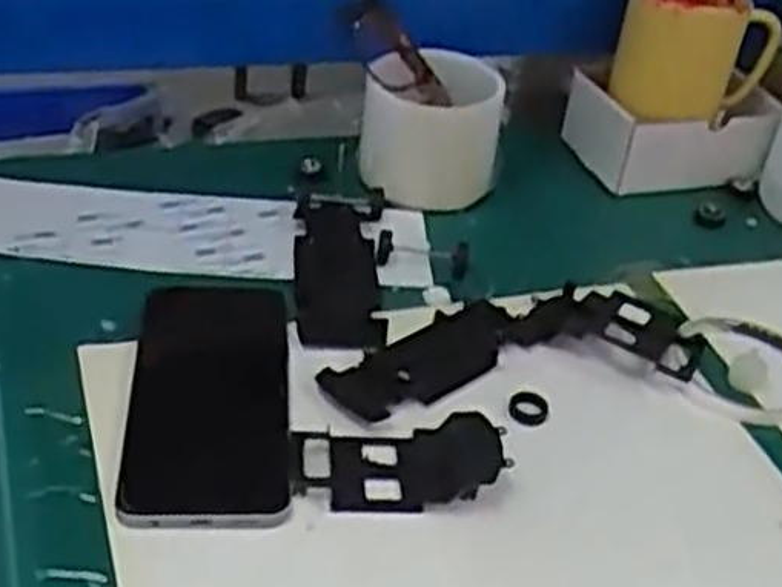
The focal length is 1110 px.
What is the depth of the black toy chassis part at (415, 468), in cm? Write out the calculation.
Edge pixels: (295, 481), (504, 453)
Physical size ≈ 9.6 cm
Apparent size = √((504 - 295)² + (481 - 453)²) = 211 px
Distance = focal length · physical size / apparent size = 1110 · 9.6 / 211 = 50.5 cm
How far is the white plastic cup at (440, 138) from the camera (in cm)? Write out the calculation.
Edge pixels: (431, 48), (431, 211)
Physical size ≈ 10.6 cm
Apparent size = 211 - 48 = 163 px
Distance = focal length · physical size / apparent size = 1110 · 10.6 / 163 = 72.2 cm
